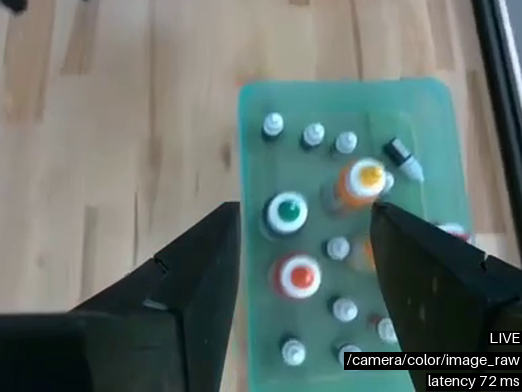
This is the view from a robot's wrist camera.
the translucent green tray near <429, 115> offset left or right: right: 14.5cm
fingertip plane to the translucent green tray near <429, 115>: 32.9cm
